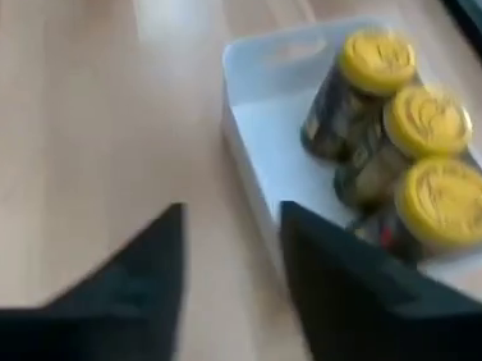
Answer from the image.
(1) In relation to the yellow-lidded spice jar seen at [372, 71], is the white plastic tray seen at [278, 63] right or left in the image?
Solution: Left
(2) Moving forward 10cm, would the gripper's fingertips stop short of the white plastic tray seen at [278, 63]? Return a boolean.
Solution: True
